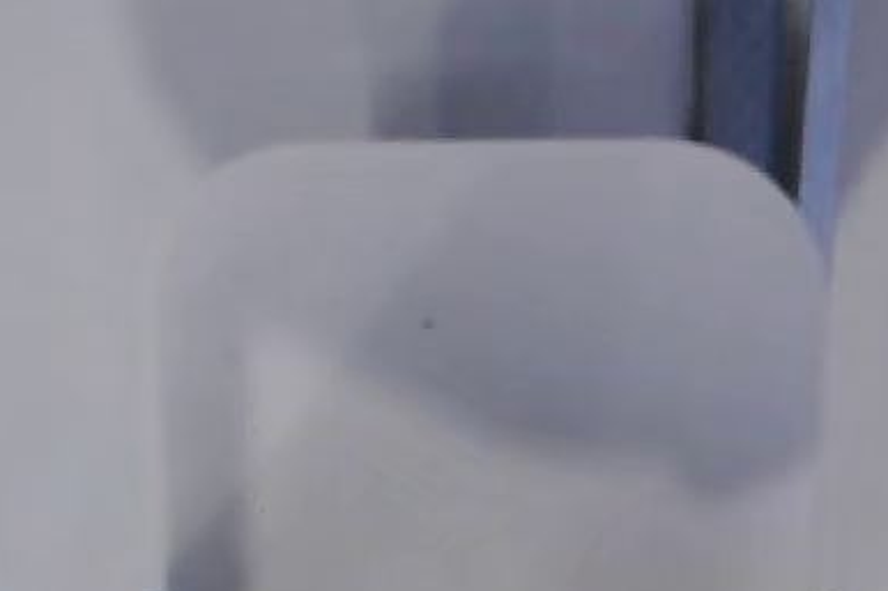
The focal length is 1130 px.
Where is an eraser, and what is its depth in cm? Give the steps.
Position in the image: (493, 566)
Edges: (171, 584), (804, 584)
Apparent size = 804 − 171 = 633 px
Actual size ≈ 5.9 cm
Depth = focal length × actual size / apparent size = 1130 × 5.9 / 633 = 10.5 cm
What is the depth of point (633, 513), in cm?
10.3
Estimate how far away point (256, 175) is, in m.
0.096
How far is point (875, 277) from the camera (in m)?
0.158
